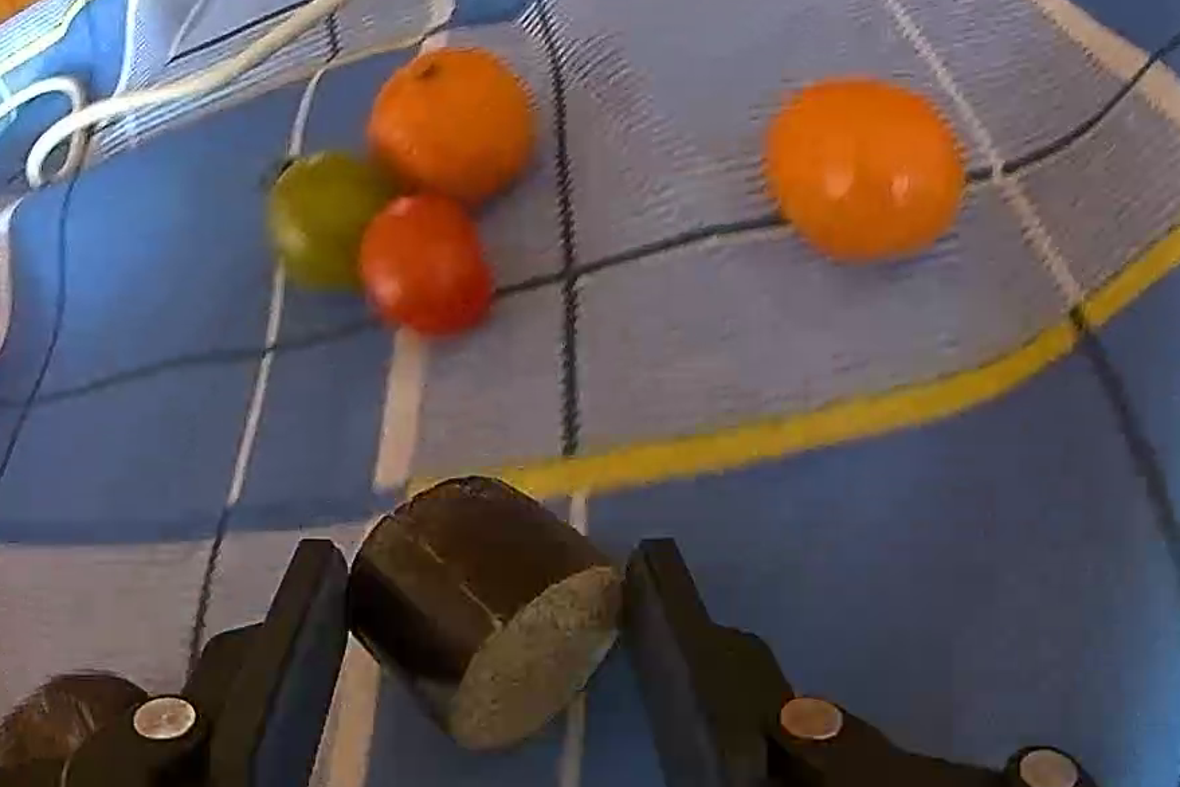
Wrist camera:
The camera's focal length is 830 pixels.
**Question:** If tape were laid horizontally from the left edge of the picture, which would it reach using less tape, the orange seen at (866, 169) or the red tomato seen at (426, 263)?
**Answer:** the red tomato

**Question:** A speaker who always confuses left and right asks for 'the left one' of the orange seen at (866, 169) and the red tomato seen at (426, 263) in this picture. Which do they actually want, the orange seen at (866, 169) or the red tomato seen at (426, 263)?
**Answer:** the orange

